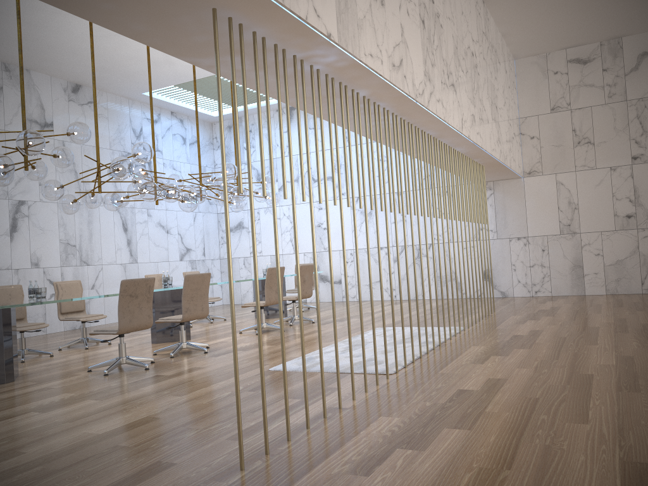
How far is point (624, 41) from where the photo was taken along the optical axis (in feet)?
35.8

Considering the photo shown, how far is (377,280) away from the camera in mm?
13263

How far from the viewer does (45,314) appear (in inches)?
415

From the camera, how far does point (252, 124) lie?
14844mm

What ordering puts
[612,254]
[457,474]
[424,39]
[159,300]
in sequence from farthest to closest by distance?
[612,254]
[159,300]
[424,39]
[457,474]

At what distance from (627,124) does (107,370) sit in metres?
10.2

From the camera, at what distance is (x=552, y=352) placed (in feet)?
18.2

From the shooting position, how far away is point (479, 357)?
5536mm

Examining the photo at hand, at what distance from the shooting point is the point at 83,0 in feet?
9.61

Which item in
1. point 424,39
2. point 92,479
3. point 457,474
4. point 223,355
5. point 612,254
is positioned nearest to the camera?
point 457,474

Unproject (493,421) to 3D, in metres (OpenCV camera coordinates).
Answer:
(1.06, 1.11, 3.49)

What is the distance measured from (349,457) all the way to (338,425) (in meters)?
0.60

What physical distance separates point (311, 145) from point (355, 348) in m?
8.50

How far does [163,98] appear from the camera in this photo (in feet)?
42.9

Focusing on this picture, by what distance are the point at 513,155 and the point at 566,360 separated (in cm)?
631

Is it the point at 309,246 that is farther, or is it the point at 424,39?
the point at 309,246

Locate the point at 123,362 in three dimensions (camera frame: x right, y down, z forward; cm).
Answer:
(-222, 133, 621)

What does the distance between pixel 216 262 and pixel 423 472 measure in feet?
42.4

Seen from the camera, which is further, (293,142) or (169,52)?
(293,142)

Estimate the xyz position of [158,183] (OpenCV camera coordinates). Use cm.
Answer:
(-250, -90, 848)

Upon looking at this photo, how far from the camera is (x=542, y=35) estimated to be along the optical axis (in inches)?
415

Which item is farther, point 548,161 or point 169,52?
point 548,161

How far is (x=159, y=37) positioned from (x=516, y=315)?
703 centimetres
